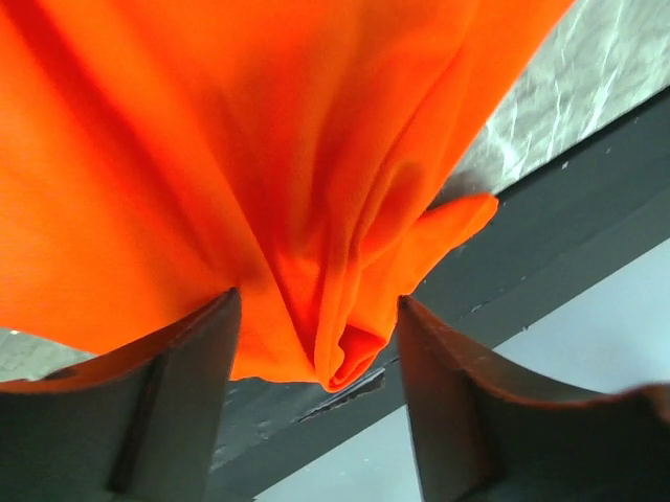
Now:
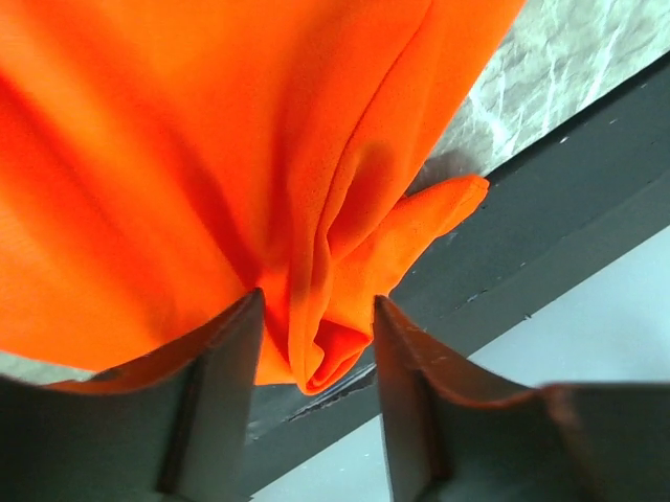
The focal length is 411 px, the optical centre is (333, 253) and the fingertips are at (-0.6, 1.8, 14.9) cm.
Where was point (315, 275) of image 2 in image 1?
[347, 277]
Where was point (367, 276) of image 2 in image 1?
[388, 282]
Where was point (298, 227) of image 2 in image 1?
[335, 232]
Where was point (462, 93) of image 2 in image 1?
[481, 122]
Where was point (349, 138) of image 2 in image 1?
[386, 156]
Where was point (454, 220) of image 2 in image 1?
[467, 234]
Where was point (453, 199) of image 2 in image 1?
[467, 215]
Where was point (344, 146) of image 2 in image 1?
[381, 164]
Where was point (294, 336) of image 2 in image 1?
[322, 334]
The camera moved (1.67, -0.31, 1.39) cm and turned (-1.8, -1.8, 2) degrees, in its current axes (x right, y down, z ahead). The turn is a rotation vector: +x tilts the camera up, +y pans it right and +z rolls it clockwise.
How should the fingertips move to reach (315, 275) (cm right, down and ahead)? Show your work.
Same point in image 1: (347, 277)
Lens distortion: small
Corrected for the turn = (347, 277) rotated by (1.8, 1.8, -2) degrees = (361, 263)
Shift in x = 361 − 315 = 46 px
Pixels from centre = 361 − 333 = 28 px
Depth = (focal length × move right − pixels from centre × move ahead) / shift = (411 × 1.67 − 28 × 1.39) / 46 = (686.37 − 38.92) / 46 = 647.45 / 46 = 14.1 cm
Right of the camera = (x − centre x) × depth / focal length = (315 − 333) × 14.1 / 411 = -0.6 cm
Down from the camera = (y − centre y) × depth / focal length = (275 − 253) × 14.1 / 411 = 0.8 cm
Offset = (right, down, depth) − fingertips = (-0.6, 0.8, 14.1) − (-0.6, 1.8, 14.9) = (0.0, -1.0, -0.8) cm
Between the fingers? maybe
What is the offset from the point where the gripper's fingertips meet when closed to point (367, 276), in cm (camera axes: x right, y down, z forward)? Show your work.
Same point in image 1: (388, 282)
Lens distortion: small
Corrected for the turn = (388, 282) rotated by (1.8, 1.8, -2) degrees = (402, 267)
Shift in x = 402 − 367 = 35 px
Pixels from centre = 402 − 333 = 69 px
Depth = (focal length × move right − pixels from centre × move ahead) / shift = (411 × 1.67 − 69 × 1.39) / 35 = (686.37 − 95.91) / 35 = 590.46 / 35 = 16.9 cm
Right of the camera = (x − centre x) × depth / focal length = (367 − 333) × 16.9 / 411 = 1.4 cm
Down from the camera = (y − centre y) × depth / focal length = (276 − 253) × 16.9 / 411 = 0.9 cm
Offset = (right, down, depth) − fingertips = (1.4, 0.9, 16.9) − (-0.6, 1.8, 14.9) = (2.0, -0.9, 2.0) cm
Between the fingers? no
